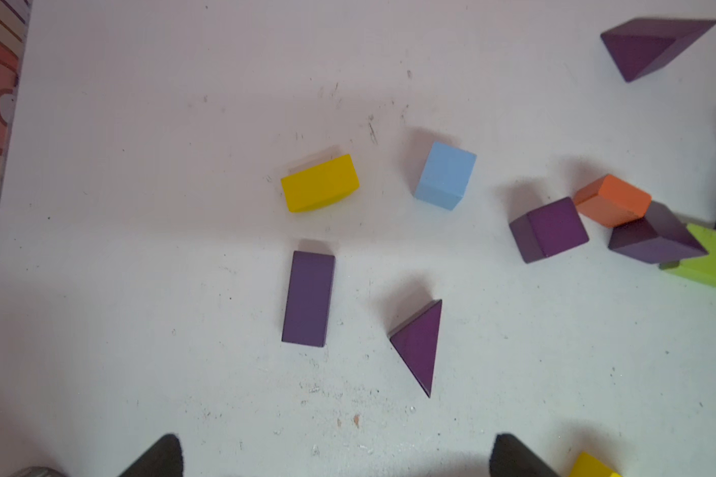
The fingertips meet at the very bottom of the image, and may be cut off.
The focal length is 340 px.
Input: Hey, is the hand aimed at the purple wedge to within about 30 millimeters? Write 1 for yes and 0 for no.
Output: 0
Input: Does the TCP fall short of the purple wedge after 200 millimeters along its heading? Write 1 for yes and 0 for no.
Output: 0
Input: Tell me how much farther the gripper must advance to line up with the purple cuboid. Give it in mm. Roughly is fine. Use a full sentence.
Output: The forward distance from the fingertips along the gripper's pointing direction to the purple cuboid is 138 millimeters.
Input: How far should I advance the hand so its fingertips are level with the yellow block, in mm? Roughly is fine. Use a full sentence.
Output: The approach-axis offset between the TCP and the yellow block is 180 millimeters.
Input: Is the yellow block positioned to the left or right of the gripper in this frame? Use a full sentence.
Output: Relative to the end effector, the yellow block falls on the left.
